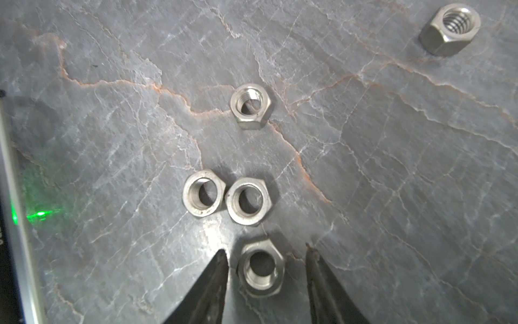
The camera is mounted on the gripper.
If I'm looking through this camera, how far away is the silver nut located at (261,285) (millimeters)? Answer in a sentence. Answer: The silver nut located at (261,285) sits 93mm from the camera.
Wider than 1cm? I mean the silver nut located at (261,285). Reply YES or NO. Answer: YES
